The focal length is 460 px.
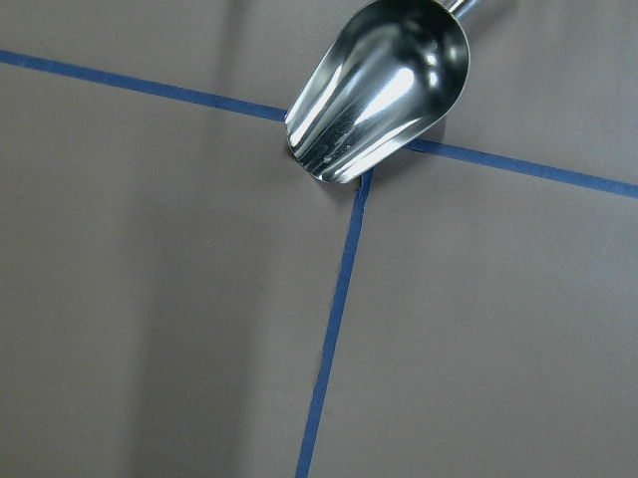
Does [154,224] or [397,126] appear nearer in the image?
[397,126]

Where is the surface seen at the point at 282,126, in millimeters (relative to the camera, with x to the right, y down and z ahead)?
(-30, -89, 369)

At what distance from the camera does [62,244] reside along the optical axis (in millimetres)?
370

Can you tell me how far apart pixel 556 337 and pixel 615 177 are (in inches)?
5.38

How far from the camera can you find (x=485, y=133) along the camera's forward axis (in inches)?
14.54

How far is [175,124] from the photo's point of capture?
14.54 inches

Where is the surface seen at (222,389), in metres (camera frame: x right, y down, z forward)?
(-0.078, 0.122, 0.370)

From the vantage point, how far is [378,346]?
37.0 centimetres

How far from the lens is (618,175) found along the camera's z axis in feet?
1.21

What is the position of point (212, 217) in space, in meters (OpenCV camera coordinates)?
(-0.086, -0.016, 0.370)

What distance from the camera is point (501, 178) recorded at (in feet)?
1.21

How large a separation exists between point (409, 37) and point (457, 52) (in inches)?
1.47

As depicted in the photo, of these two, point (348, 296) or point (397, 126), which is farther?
point (348, 296)

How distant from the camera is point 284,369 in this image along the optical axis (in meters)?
0.37

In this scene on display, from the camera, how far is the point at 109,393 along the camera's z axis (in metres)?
0.37

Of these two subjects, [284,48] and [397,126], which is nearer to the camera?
[397,126]

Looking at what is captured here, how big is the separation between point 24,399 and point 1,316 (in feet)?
0.23

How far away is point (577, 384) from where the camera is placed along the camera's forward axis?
0.37 metres

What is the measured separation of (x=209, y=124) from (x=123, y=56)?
89 millimetres

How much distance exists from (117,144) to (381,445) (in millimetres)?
321

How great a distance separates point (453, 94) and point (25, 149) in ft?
1.10
